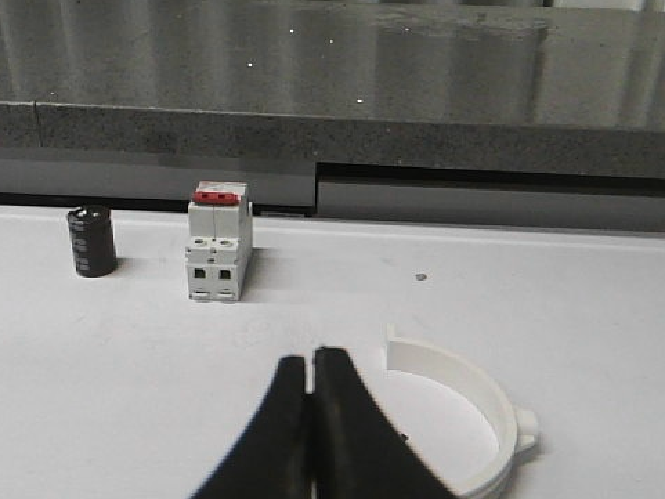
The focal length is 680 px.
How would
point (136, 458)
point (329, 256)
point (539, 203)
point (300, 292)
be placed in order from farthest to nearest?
point (539, 203), point (329, 256), point (300, 292), point (136, 458)

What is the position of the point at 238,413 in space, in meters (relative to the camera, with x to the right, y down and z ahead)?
(-0.053, 0.092, 0.384)

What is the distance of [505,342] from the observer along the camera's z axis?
45.5cm

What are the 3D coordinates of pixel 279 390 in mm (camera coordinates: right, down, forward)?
(-8, 20, 99)

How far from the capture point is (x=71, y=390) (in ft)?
1.299

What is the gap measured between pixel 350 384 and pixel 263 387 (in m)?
0.314

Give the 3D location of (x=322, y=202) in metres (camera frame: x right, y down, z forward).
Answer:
(-0.009, -0.041, 0.597)

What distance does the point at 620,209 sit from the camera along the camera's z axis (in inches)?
23.30

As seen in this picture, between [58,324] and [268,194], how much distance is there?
21.2 cm

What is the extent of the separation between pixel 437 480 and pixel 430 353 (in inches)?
13.33

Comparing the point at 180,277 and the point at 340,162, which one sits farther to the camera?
the point at 340,162

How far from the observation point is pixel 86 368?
0.412 m

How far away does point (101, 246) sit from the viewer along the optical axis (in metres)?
0.494

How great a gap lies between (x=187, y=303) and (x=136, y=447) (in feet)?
0.442

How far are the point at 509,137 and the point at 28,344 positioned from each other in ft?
1.260

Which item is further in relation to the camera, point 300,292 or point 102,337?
point 300,292

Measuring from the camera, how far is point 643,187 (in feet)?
1.938

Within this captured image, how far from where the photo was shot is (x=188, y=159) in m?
0.573

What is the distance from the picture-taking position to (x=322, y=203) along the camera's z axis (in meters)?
0.598

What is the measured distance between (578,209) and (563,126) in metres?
0.084

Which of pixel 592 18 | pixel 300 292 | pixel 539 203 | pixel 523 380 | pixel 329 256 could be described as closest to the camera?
pixel 523 380

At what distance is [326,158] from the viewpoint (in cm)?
55.9

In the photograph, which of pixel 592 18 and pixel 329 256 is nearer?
pixel 329 256
